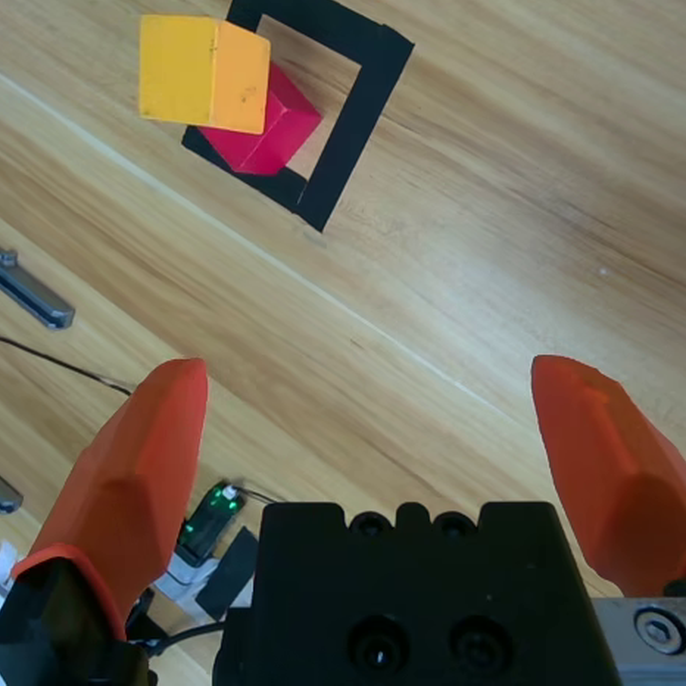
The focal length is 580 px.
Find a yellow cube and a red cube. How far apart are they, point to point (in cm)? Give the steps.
Yellow cube: pixel (205, 66), depth ≈ 22.6 cm
Red cube: pixel (256, 155), depth ≈ 27.6 cm
Gap in the image plane ≈ 2.3 cm
Depth gap = 27.6 - 22.6 = 5.0 cm
Straight-line distance = √(gap in the image plane² + depth gap²) = √(2.3² + 5.0²) = 5.5 cm
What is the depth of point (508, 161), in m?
0.266
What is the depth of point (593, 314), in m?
0.268
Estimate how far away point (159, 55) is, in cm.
23.4
